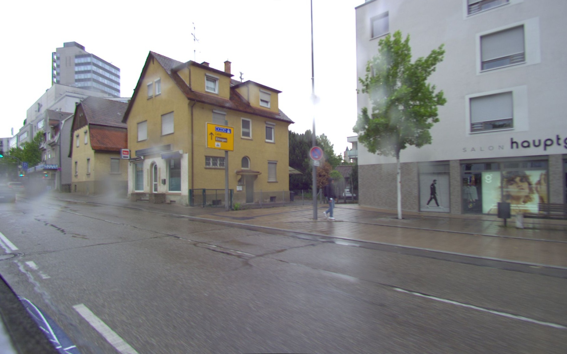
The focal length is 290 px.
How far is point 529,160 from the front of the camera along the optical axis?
13702 millimetres

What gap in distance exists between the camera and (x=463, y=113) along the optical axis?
50.3ft

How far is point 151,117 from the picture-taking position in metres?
21.8

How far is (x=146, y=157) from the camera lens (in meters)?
22.3

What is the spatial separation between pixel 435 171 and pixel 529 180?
13.1ft

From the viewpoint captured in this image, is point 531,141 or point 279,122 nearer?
point 531,141

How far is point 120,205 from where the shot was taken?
68.8 feet

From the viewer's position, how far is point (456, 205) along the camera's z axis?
15.5 meters

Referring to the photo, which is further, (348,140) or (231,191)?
(348,140)

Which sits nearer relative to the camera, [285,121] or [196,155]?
[196,155]

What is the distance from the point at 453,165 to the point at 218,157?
14.3m

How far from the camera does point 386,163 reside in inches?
710

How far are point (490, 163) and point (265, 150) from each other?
15.0 m

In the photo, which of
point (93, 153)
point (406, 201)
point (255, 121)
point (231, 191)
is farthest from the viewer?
point (93, 153)

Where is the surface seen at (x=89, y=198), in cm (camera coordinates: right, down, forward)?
(-1947, 225, 3018)

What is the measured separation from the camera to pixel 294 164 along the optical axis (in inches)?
1450

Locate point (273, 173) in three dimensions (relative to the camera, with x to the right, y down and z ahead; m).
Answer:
(-0.50, -0.25, 24.75)

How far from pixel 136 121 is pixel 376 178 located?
1873cm

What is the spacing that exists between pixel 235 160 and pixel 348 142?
35256mm

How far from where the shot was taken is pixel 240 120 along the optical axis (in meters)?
22.1

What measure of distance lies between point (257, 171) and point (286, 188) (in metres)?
3.76

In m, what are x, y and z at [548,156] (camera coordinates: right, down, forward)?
(12.11, -0.84, 13.23)

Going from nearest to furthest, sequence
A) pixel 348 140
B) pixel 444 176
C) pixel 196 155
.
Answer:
pixel 444 176
pixel 196 155
pixel 348 140
